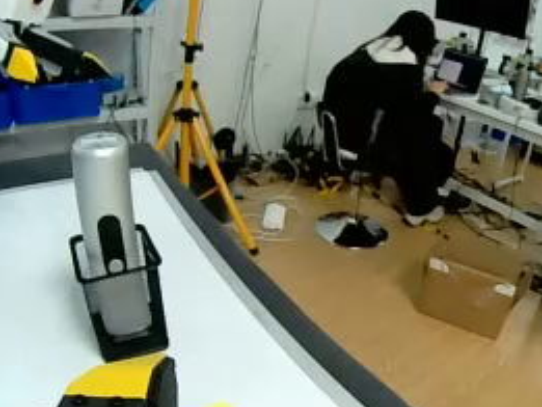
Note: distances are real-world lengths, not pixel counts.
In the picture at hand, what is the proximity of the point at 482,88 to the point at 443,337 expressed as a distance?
1.235 m

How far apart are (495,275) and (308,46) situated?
2031 millimetres

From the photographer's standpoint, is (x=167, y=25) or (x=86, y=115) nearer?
(x=86, y=115)

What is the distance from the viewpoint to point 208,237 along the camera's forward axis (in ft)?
1.955

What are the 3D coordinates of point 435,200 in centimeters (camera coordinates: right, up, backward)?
(89.3, 1.4, -227.8)

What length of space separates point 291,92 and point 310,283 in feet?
5.219

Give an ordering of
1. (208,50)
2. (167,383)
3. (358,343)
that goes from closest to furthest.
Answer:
(167,383) → (358,343) → (208,50)

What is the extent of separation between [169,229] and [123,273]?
0.858 ft

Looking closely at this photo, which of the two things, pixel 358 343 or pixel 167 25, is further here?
pixel 167 25

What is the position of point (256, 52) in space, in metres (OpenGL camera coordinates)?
(-0.132, 0.952, -2.731)

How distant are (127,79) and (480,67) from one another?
6.095ft

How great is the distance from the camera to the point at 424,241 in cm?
216.0

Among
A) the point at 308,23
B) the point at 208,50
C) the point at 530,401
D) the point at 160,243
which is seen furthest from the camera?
the point at 308,23

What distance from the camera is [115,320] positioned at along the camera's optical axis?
1.203 feet

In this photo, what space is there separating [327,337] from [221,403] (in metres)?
0.152

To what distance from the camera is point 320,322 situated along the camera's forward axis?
1.599 m

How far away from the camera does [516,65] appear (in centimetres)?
193.3

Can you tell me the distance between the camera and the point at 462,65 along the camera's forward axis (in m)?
2.051

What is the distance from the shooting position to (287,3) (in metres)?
2.685

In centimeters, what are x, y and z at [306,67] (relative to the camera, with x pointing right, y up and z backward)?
(21.6, 93.9, -295.6)

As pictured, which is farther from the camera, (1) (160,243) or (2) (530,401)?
(2) (530,401)

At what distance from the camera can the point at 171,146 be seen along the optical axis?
7.931 feet

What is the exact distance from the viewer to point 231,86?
2732mm
